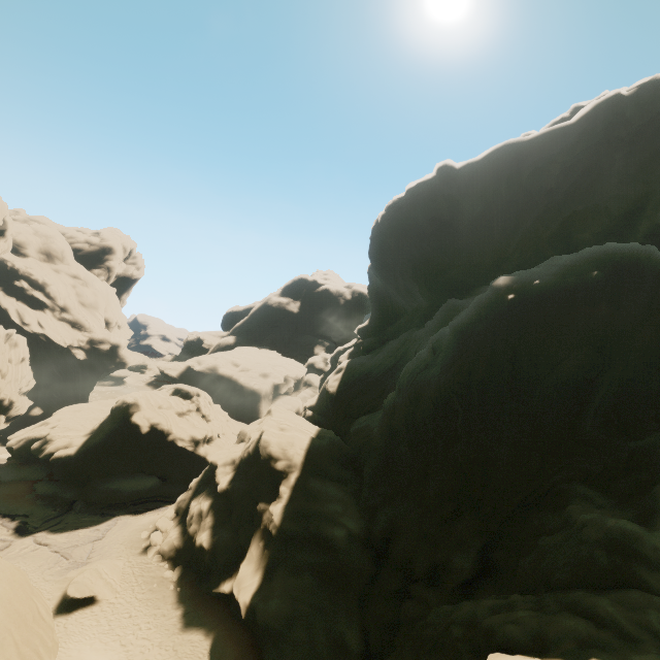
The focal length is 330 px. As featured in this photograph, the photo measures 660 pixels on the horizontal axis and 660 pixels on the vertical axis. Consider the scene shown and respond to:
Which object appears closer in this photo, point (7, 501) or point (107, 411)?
point (7, 501)

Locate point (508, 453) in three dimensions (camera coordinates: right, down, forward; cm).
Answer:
(1086, 748, 2003)

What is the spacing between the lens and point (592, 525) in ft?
49.8

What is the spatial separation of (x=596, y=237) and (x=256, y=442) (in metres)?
39.0

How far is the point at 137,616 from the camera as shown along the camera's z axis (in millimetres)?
23047

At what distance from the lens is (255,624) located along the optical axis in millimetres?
20047

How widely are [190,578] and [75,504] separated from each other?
17761 mm

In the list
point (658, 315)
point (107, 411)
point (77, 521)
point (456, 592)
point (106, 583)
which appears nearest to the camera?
point (658, 315)

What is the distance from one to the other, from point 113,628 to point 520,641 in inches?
999

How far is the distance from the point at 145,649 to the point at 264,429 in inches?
648

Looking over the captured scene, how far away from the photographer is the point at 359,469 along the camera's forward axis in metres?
32.2

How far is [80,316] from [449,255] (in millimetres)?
73430

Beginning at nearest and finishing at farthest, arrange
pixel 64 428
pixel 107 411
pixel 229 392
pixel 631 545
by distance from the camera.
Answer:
pixel 631 545, pixel 64 428, pixel 107 411, pixel 229 392

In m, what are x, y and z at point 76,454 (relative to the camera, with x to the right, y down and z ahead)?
(-28.19, 13.84, 36.75)

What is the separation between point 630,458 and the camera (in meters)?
19.0

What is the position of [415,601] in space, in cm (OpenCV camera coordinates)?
(485, 1548, 1880)

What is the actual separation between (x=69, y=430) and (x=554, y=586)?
4874 centimetres

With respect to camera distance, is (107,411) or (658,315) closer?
(658,315)

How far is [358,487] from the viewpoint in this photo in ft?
96.5

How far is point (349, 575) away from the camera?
2206cm

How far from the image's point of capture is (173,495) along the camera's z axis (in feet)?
128

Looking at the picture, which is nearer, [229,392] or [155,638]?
[155,638]

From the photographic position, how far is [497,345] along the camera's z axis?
20.3m
